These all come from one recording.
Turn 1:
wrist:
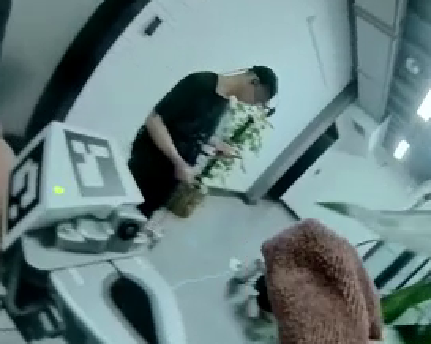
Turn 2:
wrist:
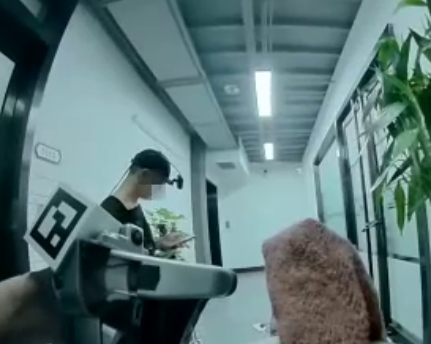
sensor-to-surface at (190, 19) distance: 2.60 m
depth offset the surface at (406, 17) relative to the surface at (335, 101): -1.84 m
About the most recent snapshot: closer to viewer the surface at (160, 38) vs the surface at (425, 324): the surface at (425, 324)
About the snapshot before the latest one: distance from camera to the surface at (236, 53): 2.40 m
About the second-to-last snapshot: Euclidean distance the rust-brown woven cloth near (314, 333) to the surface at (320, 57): 3.69 m
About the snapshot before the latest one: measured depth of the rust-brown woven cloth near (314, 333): 0.06 m
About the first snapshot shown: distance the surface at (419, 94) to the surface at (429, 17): 1.34 m
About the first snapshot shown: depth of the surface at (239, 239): 3.31 m
